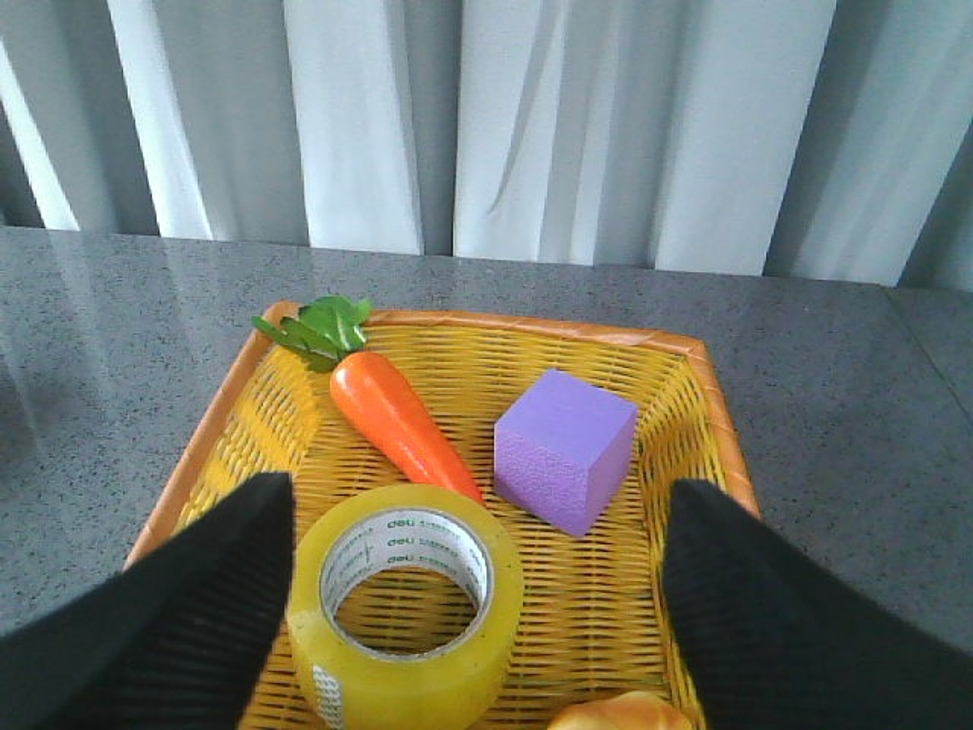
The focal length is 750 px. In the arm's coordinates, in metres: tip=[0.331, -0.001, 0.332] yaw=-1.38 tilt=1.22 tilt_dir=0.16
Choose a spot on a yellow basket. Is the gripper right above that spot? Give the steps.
Yellow basket: pixel (596, 637)
Going straight down, the gripper lands: below the image
Offset right in the image ≈ 0.070 m
Offset up in the image ≈ 0.130 m
Image right, in the arm's axes = (cos(yaw), sin(yaw)) = (cos(-1.38), sin(-1.38)) = (0.190, -0.982)
Image up, in the arm's axes = (-sin(yaw), cos(yaw)) = (0.982, 0.190)
Move = offset right * image right + offset up * image up = 0.070 * (0.190, -0.982) + 0.130 * (0.982, 0.190) = (0.141, -0.044) m
Goal = tip + move = (0.331, -0.001) + (0.141, -0.044) = (0.472, -0.045) m
Distance to move = sqrt(0.141^2 + (-0.044)^2) = 0.148 m
Lined up (within 0.02 m)? 0.148 >= 0.02, so no
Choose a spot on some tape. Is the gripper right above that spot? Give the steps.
Tape: pixel (397, 525)
Going straight down, the gripper lands: below the image
Offset right in the image ≈ -0.035 m
Offset up in the image ≈ 0.168 m
Image right, in the arm's axes = (cos(yaw), sin(yaw)) = (cos(-1.38), sin(-1.38)) = (0.190, -0.982)
Image up, in the arm's axes = (-sin(yaw), cos(yaw)) = (0.982, 0.190)
Move = offset right * image right + offset up * image up = -0.035 * (0.190, -0.982) + 0.168 * (0.982, 0.190) = (0.158, 0.066) m
Goal = tip + move = (0.331, -0.001) + (0.158, 0.066) = (0.489, 0.065) m
Distance to move = sqrt(0.158^2 + 0.066^2) = 0.171 m
Lined up (within 0.02 m)? 0.171 >= 0.02, so no
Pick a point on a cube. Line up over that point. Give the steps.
Cube: pixel (563, 440)
Going straight down, the gripper lands: below the image
Offset right in the image ≈ 0.053 m
Offset up in the image ≈ 0.210 m
Image right, in the arm's axes = (cos(yaw), sin(yaw)) = (cos(-1.38), sin(-1.38)) = (0.190, -0.982)
Image up, in the arm's axes = (-sin(yaw), cos(yaw)) = (0.982, 0.190)
Move = offset right * image right + offset up * image up = 0.053 * (0.190, -0.982) + 0.210 * (0.982, 0.190) = (0.216, -0.012) m
Goal = tip + move = (0.331, -0.001) + (0.216, -0.012) = (0.547, -0.013) m
Distance to move = sqrt(0.216^2 + (-0.012)^2) = 0.216 m
Lined up already (within 0.02 m)? 0.216 >= 0.02, so no
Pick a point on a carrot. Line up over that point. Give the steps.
Carrot: pixel (373, 394)
Going straight down, the gripper lands: below the image
Offset right in the image ≈ -0.055 m
Offset up in the image ≈ 0.249 m
Image right, in the arm's axes = (cos(yaw), sin(yaw)) = (cos(-1.38), sin(-1.38)) = (0.190, -0.982)
Image up, in the arm's axes = (-sin(yaw), cos(yaw)) = (0.982, 0.190)
Move = offset right * image right + offset up * image up = -0.055 * (0.190, -0.982) + 0.249 * (0.982, 0.190) = (0.234, 0.101) m
Goal = tip + move = (0.331, -0.001) + (0.234, 0.101) = (0.565, 0.100) m
Distance to move = sqrt(0.234^2 + 0.101^2) = 0.255 m
Lined up already (within 0.02 m)? 0.255 >= 0.02, so no
